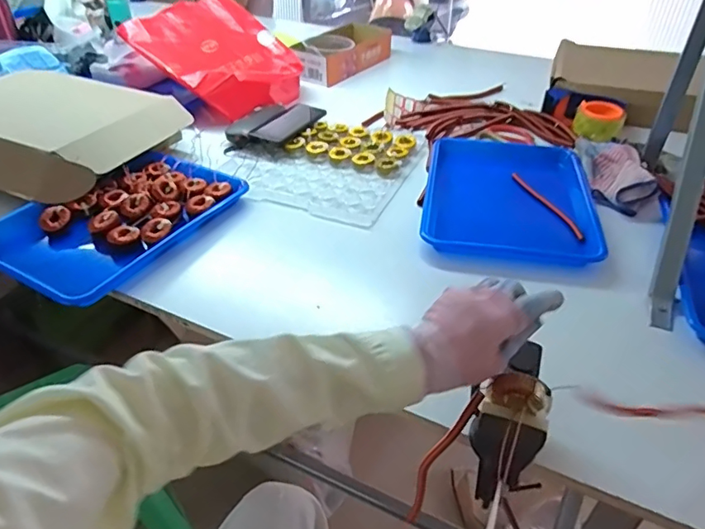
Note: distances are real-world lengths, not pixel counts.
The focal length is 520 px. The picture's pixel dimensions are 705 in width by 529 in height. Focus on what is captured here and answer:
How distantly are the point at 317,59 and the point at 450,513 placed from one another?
1077 mm

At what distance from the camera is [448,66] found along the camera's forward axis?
60.83 inches

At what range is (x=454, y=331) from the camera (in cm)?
40.5

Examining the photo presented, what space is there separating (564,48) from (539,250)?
629mm

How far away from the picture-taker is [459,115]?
1041 millimetres

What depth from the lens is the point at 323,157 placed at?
0.924 m

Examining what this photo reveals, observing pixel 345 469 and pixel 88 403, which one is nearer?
pixel 88 403

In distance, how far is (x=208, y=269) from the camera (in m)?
0.744

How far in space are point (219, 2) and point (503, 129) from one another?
0.683 meters

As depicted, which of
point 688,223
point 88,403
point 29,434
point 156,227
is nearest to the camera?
point 29,434

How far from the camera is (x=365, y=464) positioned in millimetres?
1299

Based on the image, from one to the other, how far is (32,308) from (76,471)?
150.8 cm

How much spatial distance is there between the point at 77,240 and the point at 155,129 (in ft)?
0.796

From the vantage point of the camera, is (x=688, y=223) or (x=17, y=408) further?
(x=688, y=223)

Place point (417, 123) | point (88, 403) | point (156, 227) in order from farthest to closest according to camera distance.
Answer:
point (417, 123), point (156, 227), point (88, 403)

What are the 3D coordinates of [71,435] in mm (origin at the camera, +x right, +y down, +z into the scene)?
(-153, 93, 282)

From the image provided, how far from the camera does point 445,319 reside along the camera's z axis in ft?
1.358

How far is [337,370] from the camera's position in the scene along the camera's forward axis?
15.07 inches

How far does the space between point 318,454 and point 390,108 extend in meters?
0.726

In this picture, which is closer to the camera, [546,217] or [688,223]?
[688,223]

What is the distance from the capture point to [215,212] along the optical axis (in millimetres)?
785

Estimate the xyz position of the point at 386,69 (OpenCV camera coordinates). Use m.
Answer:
(0.099, -0.568, 1.505)

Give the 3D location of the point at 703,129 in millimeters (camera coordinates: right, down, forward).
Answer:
(414, -159, 610)
